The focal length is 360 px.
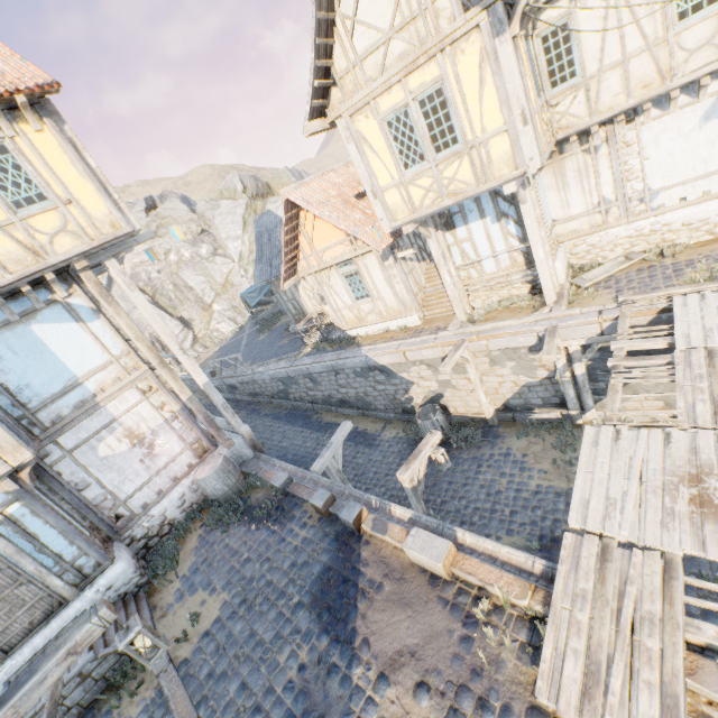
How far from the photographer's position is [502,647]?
4496mm

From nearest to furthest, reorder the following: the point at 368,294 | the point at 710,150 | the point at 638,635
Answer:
1. the point at 638,635
2. the point at 710,150
3. the point at 368,294

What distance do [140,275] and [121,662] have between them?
4371 cm

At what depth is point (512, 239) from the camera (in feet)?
35.5

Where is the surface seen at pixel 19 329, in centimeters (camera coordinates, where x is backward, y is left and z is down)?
(-784, 741, -65)

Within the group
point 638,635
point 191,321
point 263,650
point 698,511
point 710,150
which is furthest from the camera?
point 191,321

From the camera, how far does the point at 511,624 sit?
466cm

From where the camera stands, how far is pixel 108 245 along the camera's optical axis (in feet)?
28.0

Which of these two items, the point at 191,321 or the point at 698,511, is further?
the point at 191,321

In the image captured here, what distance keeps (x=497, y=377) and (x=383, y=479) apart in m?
5.18

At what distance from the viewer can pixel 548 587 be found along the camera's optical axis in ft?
15.6

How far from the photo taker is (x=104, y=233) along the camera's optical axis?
841cm

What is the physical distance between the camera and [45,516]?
738cm

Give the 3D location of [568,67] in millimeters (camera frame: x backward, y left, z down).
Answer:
(-8812, -5136, -7146)

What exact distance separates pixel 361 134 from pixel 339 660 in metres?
10.7

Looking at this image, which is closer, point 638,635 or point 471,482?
point 638,635

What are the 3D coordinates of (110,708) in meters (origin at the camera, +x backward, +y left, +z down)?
(-6.16, 4.27, 6.00)

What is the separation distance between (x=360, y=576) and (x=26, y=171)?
10463 mm

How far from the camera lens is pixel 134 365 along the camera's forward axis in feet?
30.5

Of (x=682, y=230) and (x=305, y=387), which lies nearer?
(x=682, y=230)

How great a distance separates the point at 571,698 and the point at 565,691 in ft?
0.21

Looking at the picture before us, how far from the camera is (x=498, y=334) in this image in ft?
34.3

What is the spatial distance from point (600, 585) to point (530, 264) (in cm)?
900
